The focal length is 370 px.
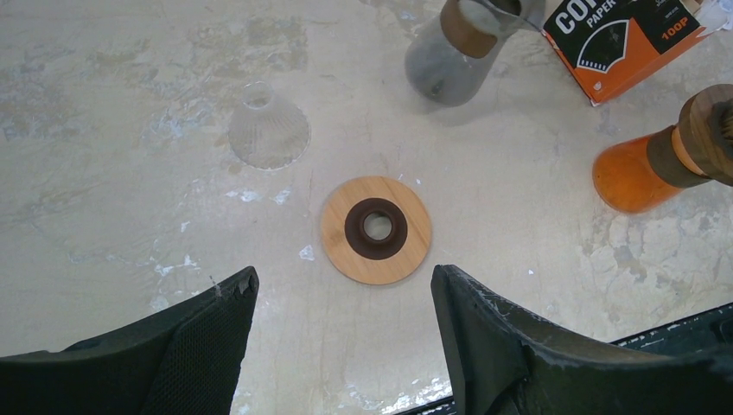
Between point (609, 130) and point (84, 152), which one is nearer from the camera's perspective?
point (84, 152)

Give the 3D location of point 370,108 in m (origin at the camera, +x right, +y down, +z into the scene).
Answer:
(-0.002, -0.125, 0.454)

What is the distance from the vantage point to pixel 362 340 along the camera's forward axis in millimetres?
384

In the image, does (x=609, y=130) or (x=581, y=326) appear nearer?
(x=581, y=326)

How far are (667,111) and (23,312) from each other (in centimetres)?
79.3

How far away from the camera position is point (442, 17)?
0.340 meters

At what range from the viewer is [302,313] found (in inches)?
15.14

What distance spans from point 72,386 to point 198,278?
0.356 meters

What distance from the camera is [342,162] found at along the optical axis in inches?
17.03

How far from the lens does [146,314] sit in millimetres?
368

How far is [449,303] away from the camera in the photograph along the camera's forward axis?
0.438ft

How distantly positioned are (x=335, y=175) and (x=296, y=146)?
58 mm

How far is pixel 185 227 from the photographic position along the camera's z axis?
39.4cm

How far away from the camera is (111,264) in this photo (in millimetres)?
376

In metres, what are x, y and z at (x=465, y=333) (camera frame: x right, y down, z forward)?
(0.030, 0.039, 0.118)

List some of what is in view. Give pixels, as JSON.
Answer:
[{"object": "clear ribbed glass dripper", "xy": [269, 130]}]

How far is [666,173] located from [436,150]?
23.8cm

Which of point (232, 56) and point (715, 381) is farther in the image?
point (232, 56)
